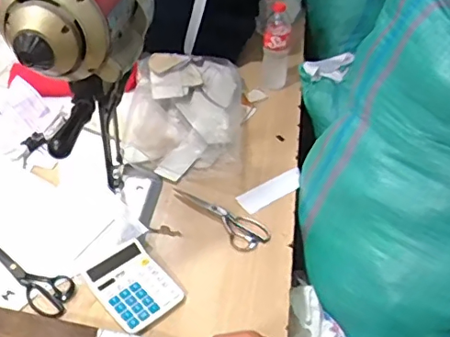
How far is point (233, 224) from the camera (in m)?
1.025
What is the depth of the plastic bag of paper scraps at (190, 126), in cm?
122.4
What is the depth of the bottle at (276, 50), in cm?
134.2
